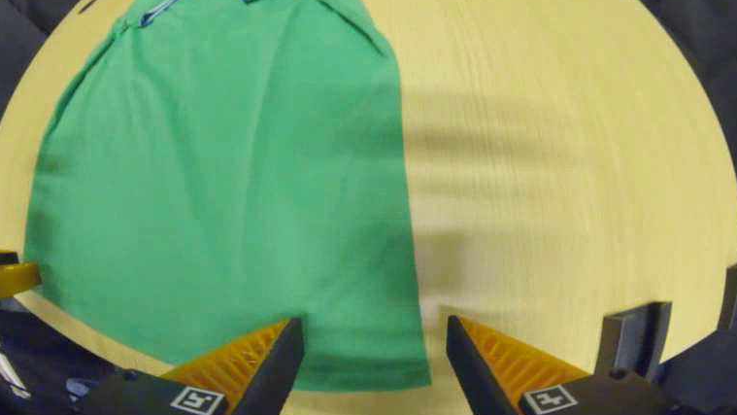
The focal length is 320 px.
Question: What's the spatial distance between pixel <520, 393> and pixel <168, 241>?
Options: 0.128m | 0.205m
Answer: 0.205m

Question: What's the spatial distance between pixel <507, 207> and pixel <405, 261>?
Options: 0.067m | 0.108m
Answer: 0.067m

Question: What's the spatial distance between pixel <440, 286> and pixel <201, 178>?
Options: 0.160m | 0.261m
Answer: 0.160m

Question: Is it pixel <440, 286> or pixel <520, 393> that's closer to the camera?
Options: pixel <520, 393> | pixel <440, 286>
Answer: pixel <520, 393>

